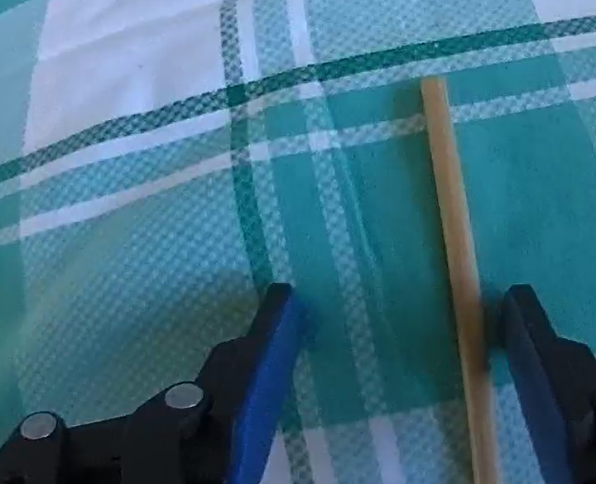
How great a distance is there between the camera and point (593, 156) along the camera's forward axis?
0.122 m

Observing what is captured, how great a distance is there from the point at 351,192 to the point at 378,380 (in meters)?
0.049

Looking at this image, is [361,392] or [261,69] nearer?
[361,392]

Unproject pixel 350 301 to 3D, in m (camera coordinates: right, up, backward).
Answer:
(0.013, -0.015, -0.127)

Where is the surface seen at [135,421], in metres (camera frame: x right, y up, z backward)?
(-0.028, -0.030, -0.080)

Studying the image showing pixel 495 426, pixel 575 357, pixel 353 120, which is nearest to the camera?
pixel 575 357

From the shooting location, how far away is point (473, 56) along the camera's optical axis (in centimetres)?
13.5

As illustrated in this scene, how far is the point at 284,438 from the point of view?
0.402 ft

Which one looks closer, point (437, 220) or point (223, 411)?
point (223, 411)

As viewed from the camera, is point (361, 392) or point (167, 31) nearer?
point (361, 392)

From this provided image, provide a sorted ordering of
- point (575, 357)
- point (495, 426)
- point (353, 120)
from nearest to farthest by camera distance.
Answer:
point (575, 357)
point (495, 426)
point (353, 120)

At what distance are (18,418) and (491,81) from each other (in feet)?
0.577

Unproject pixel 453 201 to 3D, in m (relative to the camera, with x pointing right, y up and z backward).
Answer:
(0.039, 0.010, -0.126)

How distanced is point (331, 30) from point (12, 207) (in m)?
0.120

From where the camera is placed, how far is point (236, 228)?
13.6cm

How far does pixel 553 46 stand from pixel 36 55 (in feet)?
0.596

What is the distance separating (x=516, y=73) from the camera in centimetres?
13.2

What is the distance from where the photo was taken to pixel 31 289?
145 millimetres

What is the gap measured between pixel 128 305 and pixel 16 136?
78mm

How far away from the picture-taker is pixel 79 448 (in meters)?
0.080

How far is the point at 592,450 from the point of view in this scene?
2.61 inches

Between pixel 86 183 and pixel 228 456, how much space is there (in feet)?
0.340

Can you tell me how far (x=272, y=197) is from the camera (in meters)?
0.136
